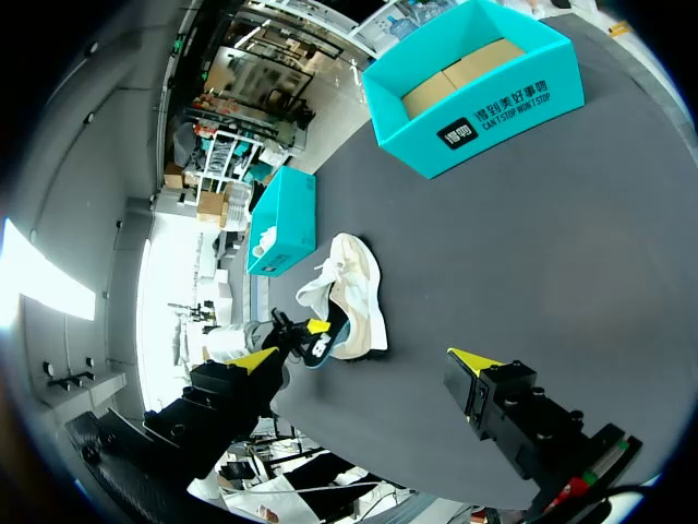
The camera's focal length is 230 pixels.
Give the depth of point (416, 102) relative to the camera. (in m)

Around 0.447 meters.

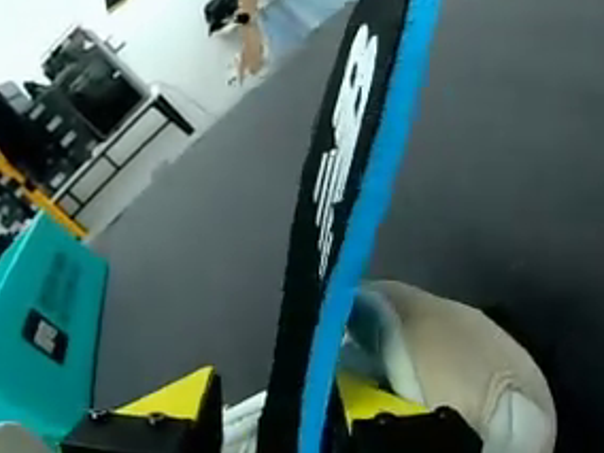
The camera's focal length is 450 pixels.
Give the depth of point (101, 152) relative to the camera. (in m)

Around 2.366 meters.

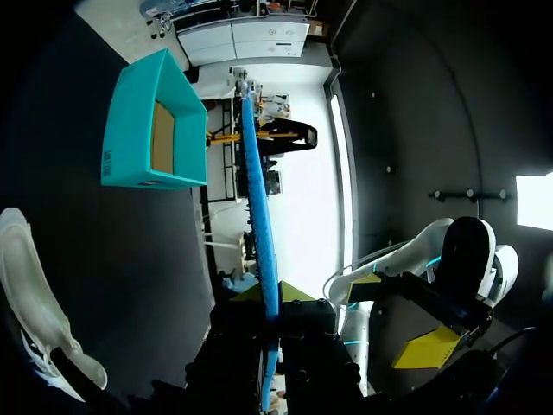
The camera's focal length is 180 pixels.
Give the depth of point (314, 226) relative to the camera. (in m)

Around 3.185 meters.

